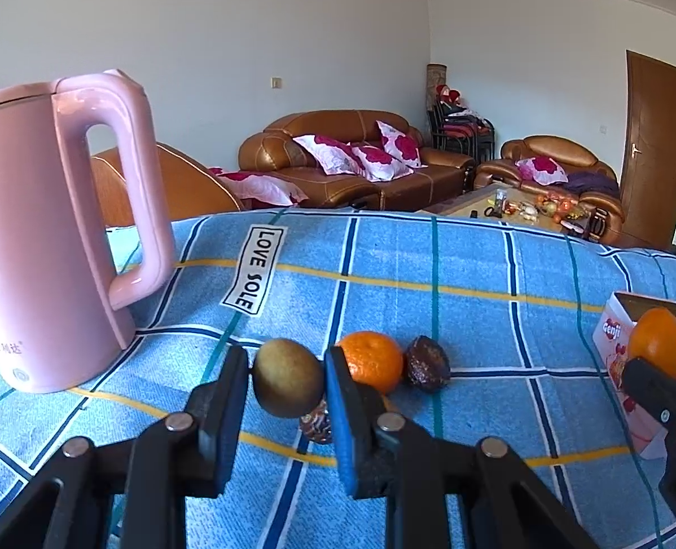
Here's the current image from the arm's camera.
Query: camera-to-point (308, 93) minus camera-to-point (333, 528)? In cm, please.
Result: About 251.8 cm.
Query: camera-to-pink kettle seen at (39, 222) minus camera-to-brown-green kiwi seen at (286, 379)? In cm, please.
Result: About 5.0 cm.
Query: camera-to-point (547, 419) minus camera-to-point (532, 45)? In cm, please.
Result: About -275.2 cm.
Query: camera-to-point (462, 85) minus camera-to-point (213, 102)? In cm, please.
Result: About 165.7 cm.
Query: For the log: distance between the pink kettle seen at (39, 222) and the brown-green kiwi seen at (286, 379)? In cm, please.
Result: About 18.8 cm.
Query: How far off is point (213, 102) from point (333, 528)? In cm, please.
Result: About 250.1 cm.
